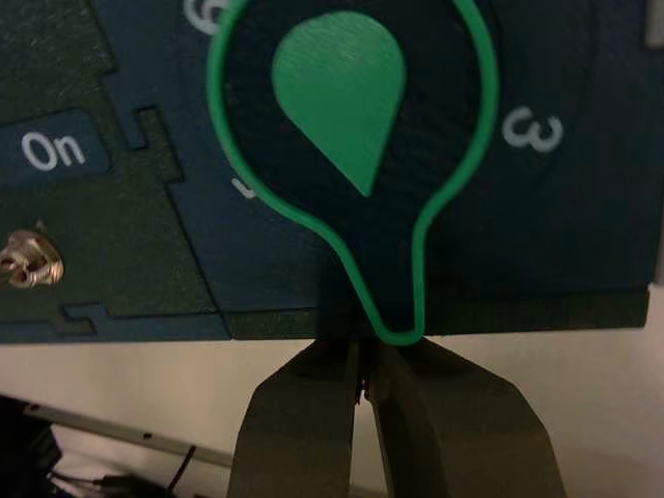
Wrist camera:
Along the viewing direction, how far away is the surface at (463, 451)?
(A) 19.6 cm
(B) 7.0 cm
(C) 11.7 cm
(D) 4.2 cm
(B)
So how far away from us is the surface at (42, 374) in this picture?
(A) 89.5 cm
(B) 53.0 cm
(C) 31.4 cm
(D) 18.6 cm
(C)
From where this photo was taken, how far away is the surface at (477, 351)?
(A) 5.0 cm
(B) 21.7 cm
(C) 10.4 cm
(B)
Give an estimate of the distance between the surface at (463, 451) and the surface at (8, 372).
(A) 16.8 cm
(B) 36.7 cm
(B)
